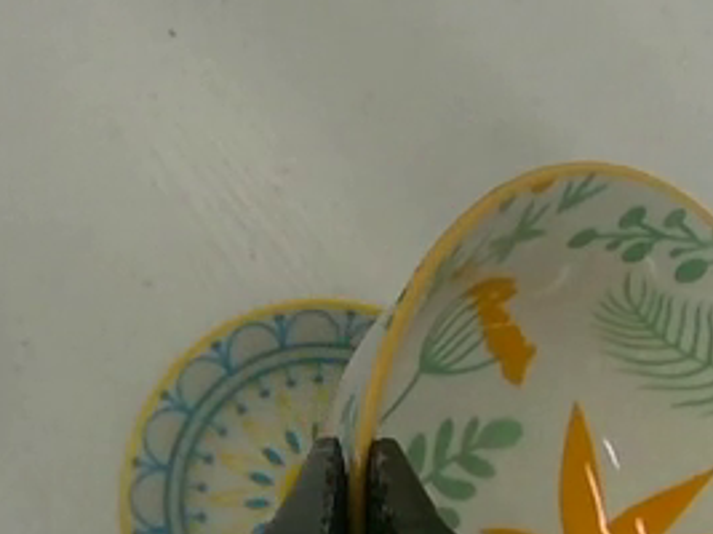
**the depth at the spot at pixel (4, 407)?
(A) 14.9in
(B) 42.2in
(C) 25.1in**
A

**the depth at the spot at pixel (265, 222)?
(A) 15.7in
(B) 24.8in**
A

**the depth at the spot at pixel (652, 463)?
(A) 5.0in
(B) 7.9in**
B

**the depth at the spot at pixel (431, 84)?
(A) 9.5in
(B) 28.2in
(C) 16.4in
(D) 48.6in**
C

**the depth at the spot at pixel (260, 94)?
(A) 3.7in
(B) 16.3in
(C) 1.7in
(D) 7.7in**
B

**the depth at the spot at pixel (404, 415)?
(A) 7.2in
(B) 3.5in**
A

